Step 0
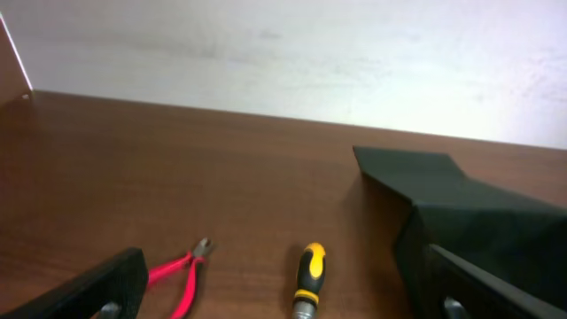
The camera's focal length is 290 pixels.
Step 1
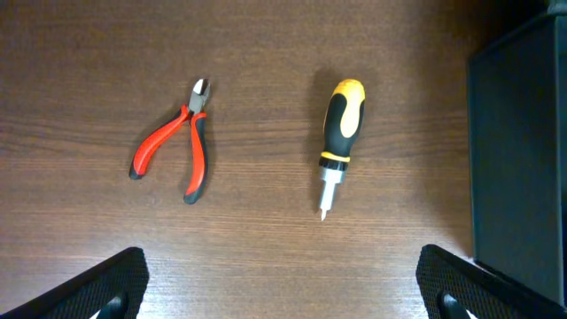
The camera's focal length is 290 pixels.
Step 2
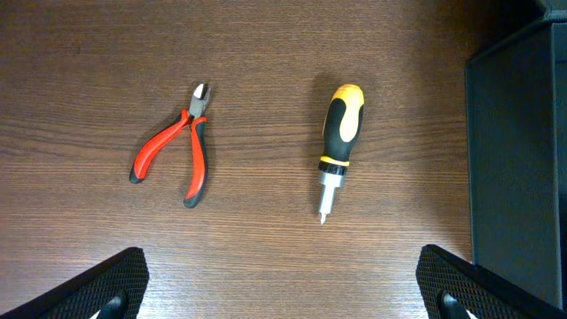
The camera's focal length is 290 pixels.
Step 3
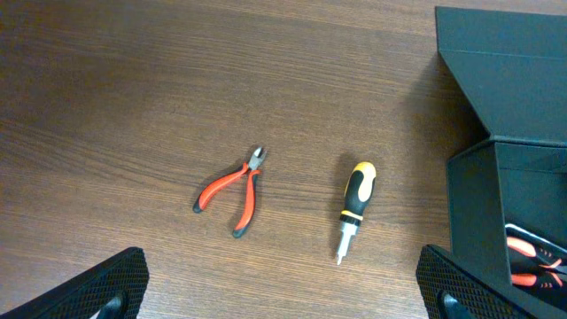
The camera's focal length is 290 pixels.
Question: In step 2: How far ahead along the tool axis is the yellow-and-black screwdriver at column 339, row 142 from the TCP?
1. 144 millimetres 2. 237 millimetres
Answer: 1. 144 millimetres

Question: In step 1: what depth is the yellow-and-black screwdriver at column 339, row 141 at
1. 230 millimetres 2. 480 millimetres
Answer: 1. 230 millimetres

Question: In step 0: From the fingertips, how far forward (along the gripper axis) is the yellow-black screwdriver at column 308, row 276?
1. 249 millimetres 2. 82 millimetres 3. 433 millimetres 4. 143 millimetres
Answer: 4. 143 millimetres

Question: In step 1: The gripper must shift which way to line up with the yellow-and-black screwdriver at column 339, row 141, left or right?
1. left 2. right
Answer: 2. right

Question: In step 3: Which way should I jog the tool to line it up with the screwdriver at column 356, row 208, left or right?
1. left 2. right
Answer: 2. right

